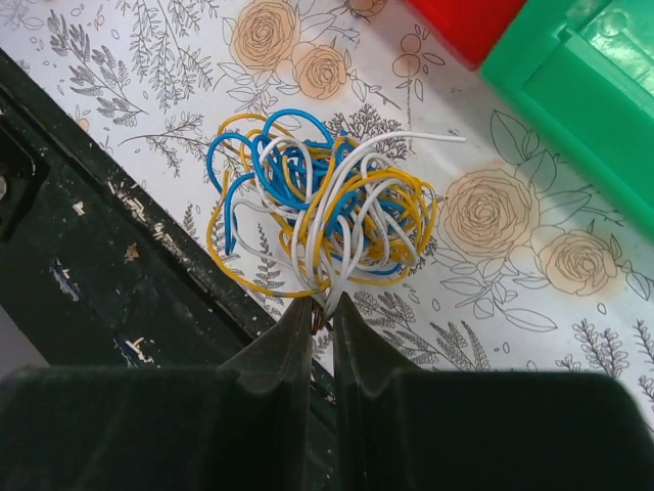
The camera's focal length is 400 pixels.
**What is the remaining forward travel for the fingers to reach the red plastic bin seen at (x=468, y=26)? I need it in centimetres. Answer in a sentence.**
The fingertips would draw level with the red plastic bin seen at (x=468, y=26) after a forward move of 6.5 centimetres.

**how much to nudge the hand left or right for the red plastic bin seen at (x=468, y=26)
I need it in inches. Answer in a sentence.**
Measured sideways from the fingers, the position of the red plastic bin seen at (x=468, y=26) is 1.9 inches to the right.

